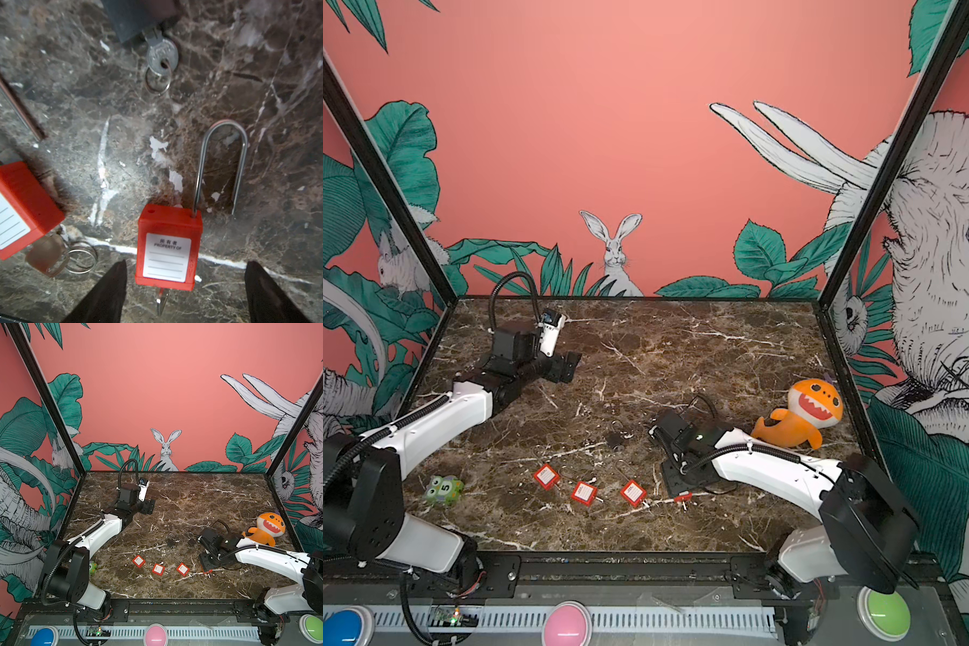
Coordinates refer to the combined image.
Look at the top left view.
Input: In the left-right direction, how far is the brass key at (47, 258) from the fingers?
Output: 9.0 centimeters to the left.
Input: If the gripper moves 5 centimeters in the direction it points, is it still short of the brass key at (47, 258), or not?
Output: No.
